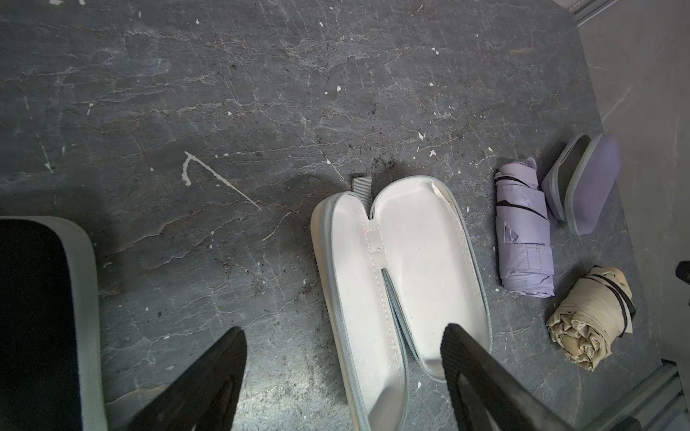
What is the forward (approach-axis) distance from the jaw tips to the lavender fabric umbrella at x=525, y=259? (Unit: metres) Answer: 0.163 m.
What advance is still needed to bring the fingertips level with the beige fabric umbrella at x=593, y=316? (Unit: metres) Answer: 0.151 m.
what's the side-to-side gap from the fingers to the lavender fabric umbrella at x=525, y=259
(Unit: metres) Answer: 0.213 m right.
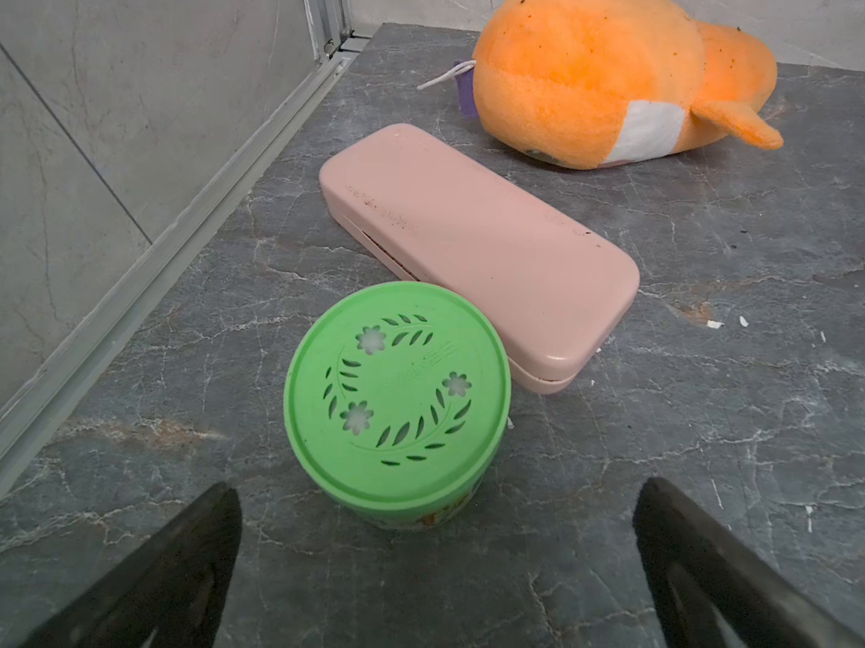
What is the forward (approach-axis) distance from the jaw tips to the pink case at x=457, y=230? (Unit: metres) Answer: 0.121 m.
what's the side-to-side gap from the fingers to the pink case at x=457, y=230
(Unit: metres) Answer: 0.010 m right.
